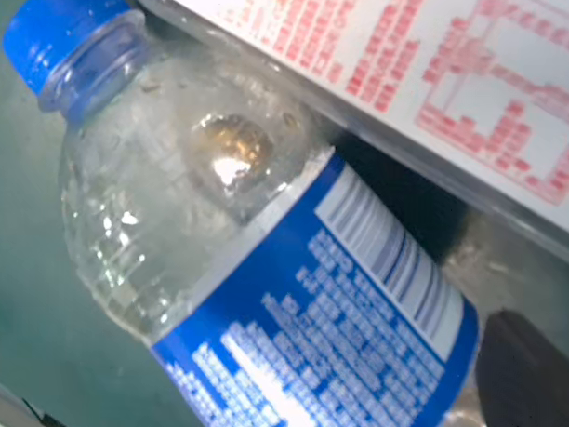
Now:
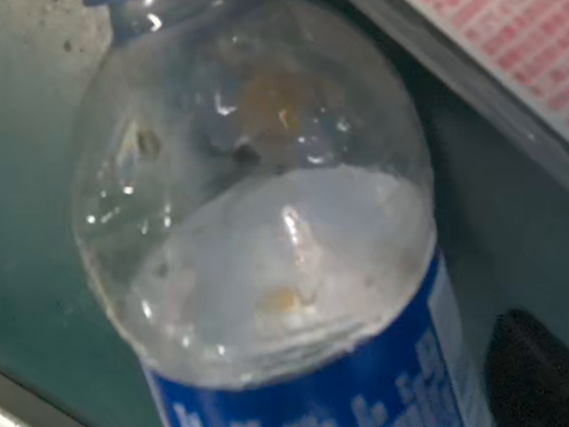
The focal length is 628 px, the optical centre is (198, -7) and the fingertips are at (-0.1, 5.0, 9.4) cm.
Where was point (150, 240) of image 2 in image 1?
[127, 246]
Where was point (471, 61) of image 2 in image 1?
[274, 61]
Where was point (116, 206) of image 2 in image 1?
[101, 234]
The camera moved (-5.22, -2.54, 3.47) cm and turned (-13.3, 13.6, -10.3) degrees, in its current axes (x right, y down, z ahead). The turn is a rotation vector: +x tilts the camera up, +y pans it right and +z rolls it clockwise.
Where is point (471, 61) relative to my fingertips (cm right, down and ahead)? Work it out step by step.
Match in image 1: (274, 61)
Lens distortion: small
With the camera's turn undone = (274, 61) rotated by (13.3, -13.6, 10.3) degrees = (124, -86)
Parallax in x = 124 - 471 = -347 px
Pixels from centre = 124 - 198 = -74 px
Depth = (focal length × move right - pixels from centre × move ahead) / parallax = (628 × (-5.22) - (-74) × 3.47) / (-347) = (-3278.16 - (-256.78)) / (-347) = -3021.38 / (-347) = 8.7 cm
Right of the camera = (x - centre x) × depth / focal length = (471 - 198) × 8.7 / 628 = 3.8 cm
Down from the camera = (y - centre y) × depth / focal length = (61 - (-7)) × 8.7 / 628 = 0.9 cm
From the fingertips = (right, down, depth) - fingertips = (3.8, 0.9, 8.7) - (-0.1, 5.0, 9.4) = (3.9, -4.1, -0.7) cm
Is that point where the fingertips would close? no
